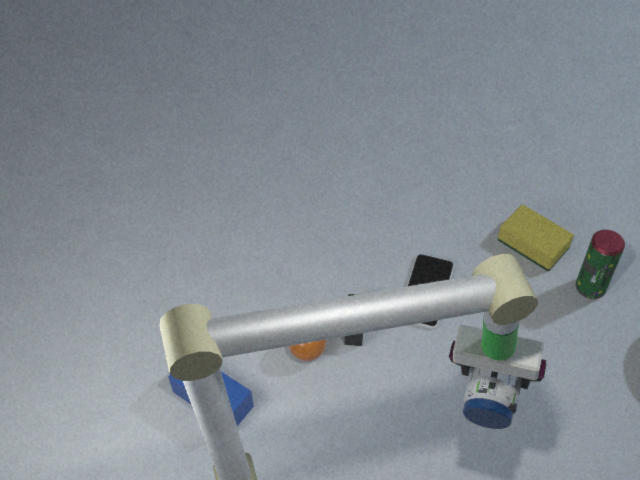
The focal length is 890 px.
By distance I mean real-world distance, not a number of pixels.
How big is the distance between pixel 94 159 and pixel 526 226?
0.839 m

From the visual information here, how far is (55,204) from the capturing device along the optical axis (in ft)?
5.531

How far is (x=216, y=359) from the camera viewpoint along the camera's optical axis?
0.909m

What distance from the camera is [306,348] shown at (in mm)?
1429

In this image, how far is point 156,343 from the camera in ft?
4.908

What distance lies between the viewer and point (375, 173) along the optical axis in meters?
1.718

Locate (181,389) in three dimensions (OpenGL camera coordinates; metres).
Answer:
(-0.218, -0.235, -1.400)

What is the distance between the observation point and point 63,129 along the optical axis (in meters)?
1.807

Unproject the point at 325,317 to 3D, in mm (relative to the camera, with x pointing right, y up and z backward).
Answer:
(6, -82, -939)

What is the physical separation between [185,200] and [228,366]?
0.373 meters

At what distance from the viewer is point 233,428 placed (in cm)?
107.7

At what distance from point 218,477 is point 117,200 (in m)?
0.666

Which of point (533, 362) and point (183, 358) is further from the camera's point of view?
point (533, 362)

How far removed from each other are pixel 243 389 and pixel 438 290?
0.508 m

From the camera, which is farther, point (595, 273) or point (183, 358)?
point (595, 273)

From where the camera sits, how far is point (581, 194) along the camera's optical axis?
1.675 meters

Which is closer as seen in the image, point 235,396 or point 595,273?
point 235,396
